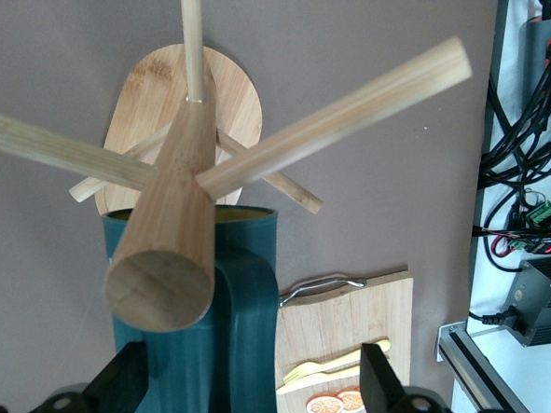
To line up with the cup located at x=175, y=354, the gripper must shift left.
